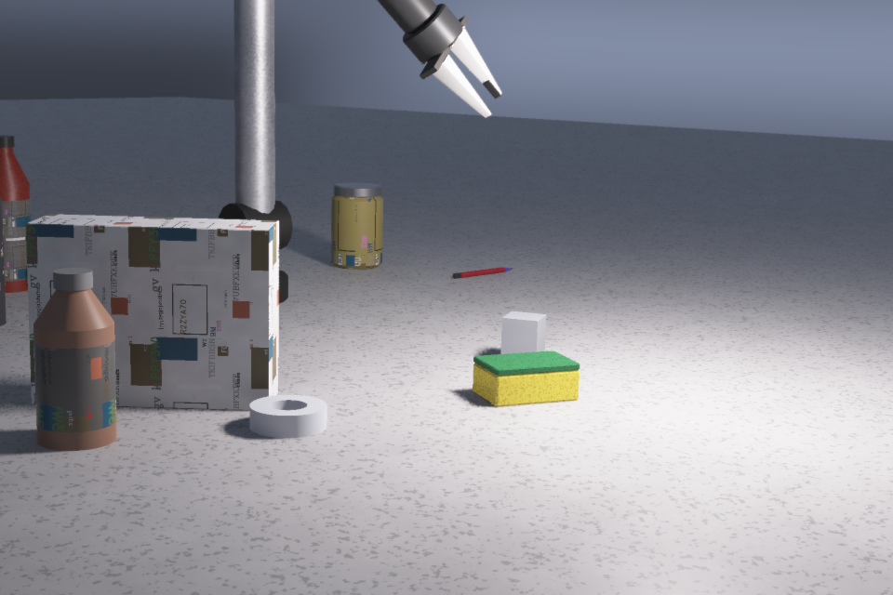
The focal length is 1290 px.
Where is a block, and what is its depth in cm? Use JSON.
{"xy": [523, 333], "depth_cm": 132.3}
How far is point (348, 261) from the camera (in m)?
1.861
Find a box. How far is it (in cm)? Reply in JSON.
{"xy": [172, 302], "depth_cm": 111.3}
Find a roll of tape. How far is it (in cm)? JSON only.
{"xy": [287, 416], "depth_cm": 105.2}
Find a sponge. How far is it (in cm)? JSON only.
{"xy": [526, 378], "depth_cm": 117.0}
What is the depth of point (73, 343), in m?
0.991
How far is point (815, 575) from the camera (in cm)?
80.6
